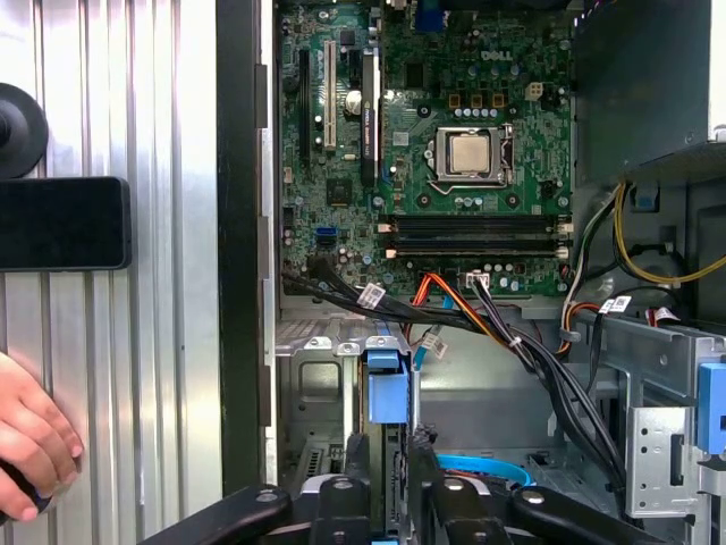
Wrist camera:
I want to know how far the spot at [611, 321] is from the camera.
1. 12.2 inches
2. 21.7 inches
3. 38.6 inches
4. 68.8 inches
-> 1. 12.2 inches
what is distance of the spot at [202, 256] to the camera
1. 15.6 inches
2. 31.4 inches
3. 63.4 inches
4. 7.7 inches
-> 1. 15.6 inches
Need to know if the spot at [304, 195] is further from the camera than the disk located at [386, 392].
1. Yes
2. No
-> 1. Yes
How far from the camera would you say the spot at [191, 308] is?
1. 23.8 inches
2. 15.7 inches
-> 2. 15.7 inches
